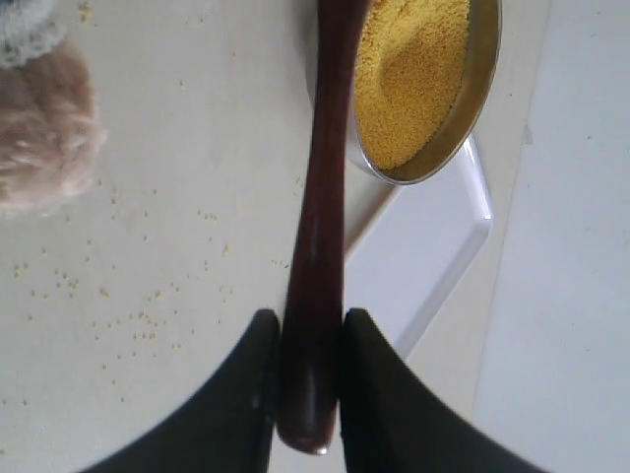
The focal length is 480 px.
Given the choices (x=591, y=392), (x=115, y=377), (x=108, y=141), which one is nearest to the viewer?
(x=108, y=141)

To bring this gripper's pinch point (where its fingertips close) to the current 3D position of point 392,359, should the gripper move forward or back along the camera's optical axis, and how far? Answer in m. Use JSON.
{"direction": "back", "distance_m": 0.028}

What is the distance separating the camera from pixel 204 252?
0.964ft

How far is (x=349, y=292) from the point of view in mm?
414

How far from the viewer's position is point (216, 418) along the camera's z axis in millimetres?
72

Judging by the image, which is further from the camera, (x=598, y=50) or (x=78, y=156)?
(x=598, y=50)

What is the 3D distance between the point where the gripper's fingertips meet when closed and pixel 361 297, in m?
0.315

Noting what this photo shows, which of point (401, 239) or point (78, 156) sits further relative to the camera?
point (401, 239)

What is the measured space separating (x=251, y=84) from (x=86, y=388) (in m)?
0.192

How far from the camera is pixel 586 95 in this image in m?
0.485

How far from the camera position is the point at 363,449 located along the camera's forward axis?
81 millimetres

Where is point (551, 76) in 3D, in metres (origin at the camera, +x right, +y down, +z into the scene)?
(0.246, -0.144, 0.505)

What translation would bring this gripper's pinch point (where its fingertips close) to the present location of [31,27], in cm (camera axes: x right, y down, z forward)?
(-6.9, -7.9, 0.1)

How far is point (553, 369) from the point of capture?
2.024 ft

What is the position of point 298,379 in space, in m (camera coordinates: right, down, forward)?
(-0.003, 0.035, 0.104)

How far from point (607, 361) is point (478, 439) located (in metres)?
0.595

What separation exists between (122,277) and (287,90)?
14.4 cm

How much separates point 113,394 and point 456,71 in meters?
0.295

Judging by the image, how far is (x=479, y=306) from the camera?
633mm

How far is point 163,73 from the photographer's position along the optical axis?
0.240 m

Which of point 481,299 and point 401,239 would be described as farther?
point 481,299

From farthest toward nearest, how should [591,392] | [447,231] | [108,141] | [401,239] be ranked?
1. [591,392]
2. [447,231]
3. [401,239]
4. [108,141]

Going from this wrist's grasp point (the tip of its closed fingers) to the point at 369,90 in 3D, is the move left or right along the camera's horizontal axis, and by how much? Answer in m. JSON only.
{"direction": "right", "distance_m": 0.033}

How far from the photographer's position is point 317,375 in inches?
4.12

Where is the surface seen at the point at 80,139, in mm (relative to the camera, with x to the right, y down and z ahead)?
(-64, -21, 134)

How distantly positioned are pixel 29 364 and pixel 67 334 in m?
0.021

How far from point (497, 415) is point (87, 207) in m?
0.675
